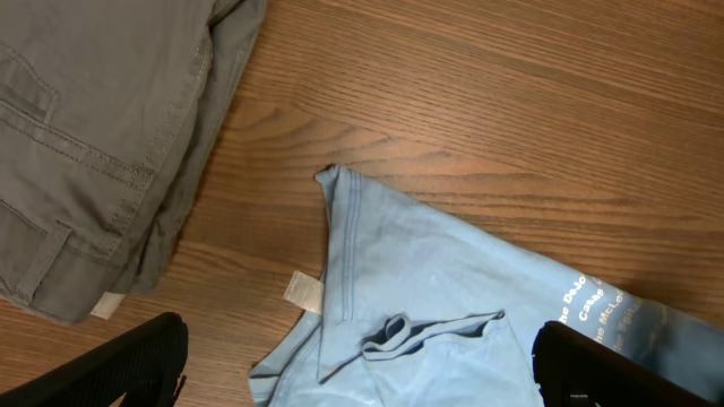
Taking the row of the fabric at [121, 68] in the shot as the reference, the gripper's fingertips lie below it.
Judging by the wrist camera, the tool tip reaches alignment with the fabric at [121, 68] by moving up.
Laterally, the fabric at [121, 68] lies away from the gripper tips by 13.2 cm to the left.
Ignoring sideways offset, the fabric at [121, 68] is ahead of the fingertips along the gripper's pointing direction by 14.0 cm.
